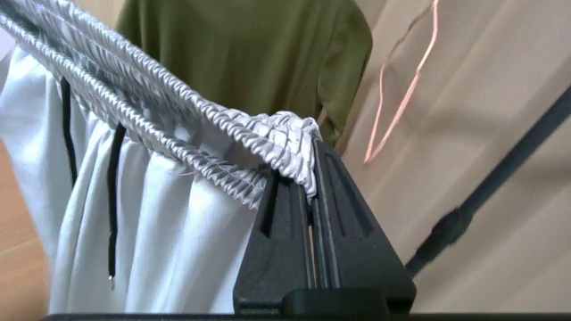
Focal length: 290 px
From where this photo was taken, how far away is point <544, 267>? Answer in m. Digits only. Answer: 0.557
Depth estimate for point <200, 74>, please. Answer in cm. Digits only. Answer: 50.0
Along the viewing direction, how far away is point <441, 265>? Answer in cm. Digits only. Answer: 66.6
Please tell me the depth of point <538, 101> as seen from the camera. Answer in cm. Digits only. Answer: 46.3
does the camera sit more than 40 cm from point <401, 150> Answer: Yep.
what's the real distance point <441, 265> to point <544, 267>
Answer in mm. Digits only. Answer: 183
